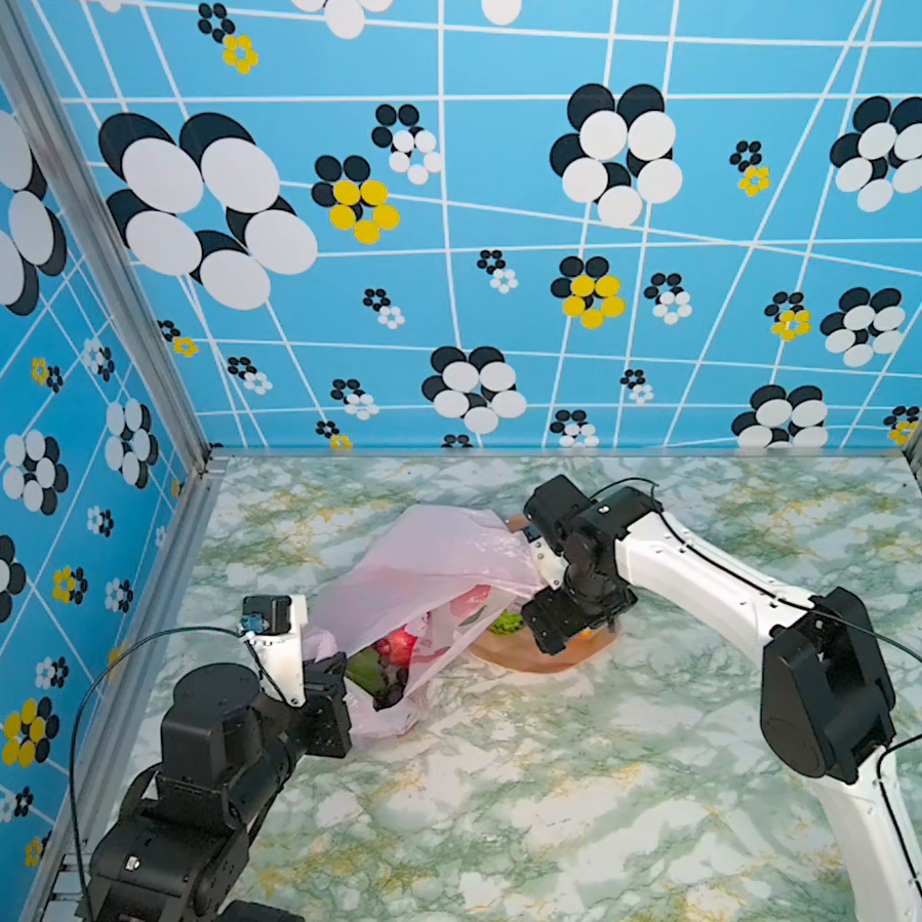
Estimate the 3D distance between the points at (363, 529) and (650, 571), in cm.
57.3
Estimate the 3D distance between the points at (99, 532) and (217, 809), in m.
0.625
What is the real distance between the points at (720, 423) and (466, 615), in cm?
58.9
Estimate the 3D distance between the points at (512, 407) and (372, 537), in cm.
30.5
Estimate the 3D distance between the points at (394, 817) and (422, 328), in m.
0.662
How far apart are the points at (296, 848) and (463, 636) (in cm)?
30.5
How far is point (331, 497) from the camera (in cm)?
117.7
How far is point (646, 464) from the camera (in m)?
1.225
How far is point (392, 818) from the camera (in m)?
0.866
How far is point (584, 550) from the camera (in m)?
0.717
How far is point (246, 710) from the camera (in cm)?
51.8
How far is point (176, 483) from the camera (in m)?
1.235
